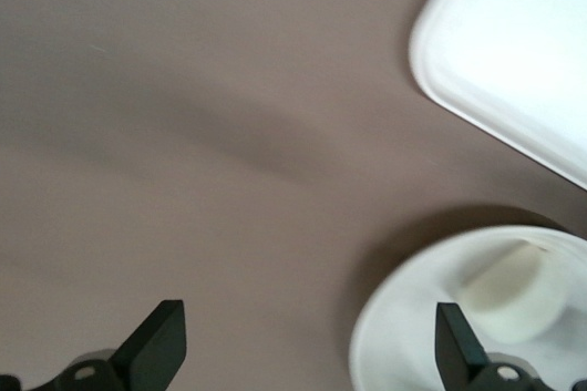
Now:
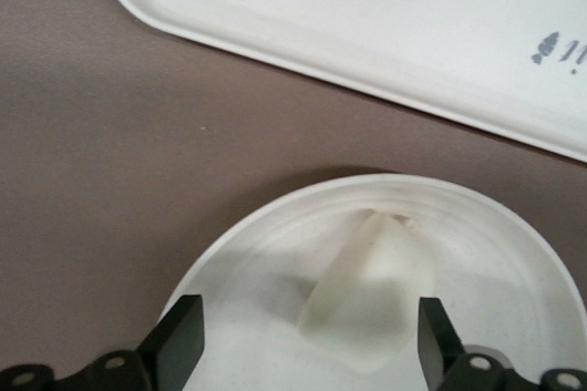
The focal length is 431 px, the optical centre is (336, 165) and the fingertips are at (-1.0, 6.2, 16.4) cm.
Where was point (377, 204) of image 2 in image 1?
[531, 239]
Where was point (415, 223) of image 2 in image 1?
[551, 255]
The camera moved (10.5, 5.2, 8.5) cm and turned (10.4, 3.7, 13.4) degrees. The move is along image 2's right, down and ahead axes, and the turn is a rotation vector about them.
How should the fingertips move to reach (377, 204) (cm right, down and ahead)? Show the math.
Match in image 1: (531, 239)
Lens distortion: small
With the camera's turn undone = (531, 239) rotated by (-10.4, -3.7, -13.4) degrees = (526, 273)
Disparity in x = 526 - 377 = 149 px
Pixels from centre = 526 - 336 = 190 px
Depth = (focal length · move right - pixels from centre · move ahead) / disparity = (431 · 10.5 - 190 · 8.5) / 149 = (4525.5 - 1615) / 149 = 2910.5 / 149 = 19.5 cm
Right of the camera = (x - centre x) · depth / focal length = (377 - 336) · 19.5 / 431 = 1.9 cm
Down from the camera = (y - centre y) · depth / focal length = (204 - 165) · 19.5 / 431 = 1.8 cm
From the fingertips = (right, down, depth) - fingertips = (1.9, 1.8, 19.5) - (-1.0, 6.2, 16.4) = (2.9, -4.4, 3.1) cm
Between the fingers? no
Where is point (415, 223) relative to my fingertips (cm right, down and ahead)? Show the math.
Match in image 1: (551, 255)
Lens distortion: small
With the camera's turn undone = (551, 255) rotated by (-10.4, -3.7, -13.4) degrees = (550, 285)
Disparity in x = 550 - 415 = 135 px
Pixels from centre = 550 - 336 = 214 px
Depth = (focal length · move right - pixels from centre · move ahead) / disparity = (431 · 10.5 - 214 · 8.5) / 135 = (4525.5 - 1819) / 135 = 2706.5 / 135 = 20.0 cm
Right of the camera = (x - centre x) · depth / focal length = (415 - 336) · 20.0 / 431 = 3.7 cm
Down from the camera = (y - centre y) · depth / focal length = (223 - 165) · 20.0 / 431 = 2.7 cm
From the fingertips = (right, down, depth) - fingertips = (3.7, 2.7, 20.0) - (-1.0, 6.2, 16.4) = (4.7, -3.5, 3.6) cm
Between the fingers? no
